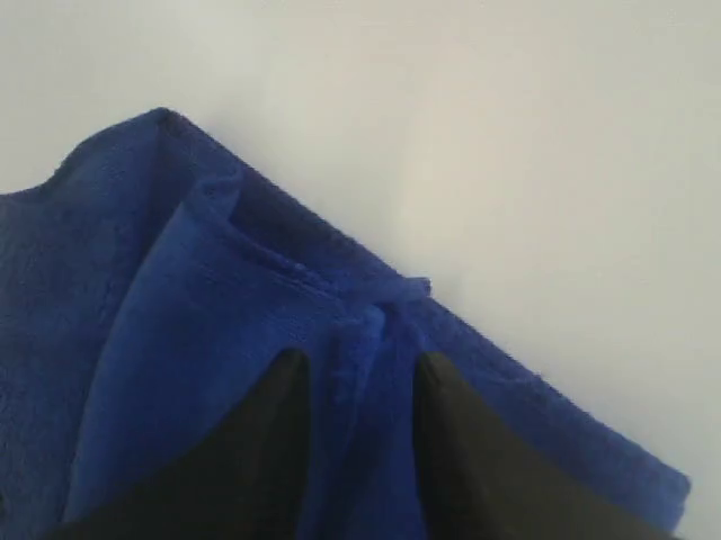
Input: How far from the camera would you say point 665,170 is?
Options: 14 cm | 6 cm
Output: 14 cm
Input: Estimate how far from the lens point 480,358 is.
Options: 9 cm | 6 cm | 14 cm
Output: 14 cm
Input: How far off is point 480,358 from point 665,170?
Options: 7 cm | 12 cm | 3 cm
Output: 7 cm
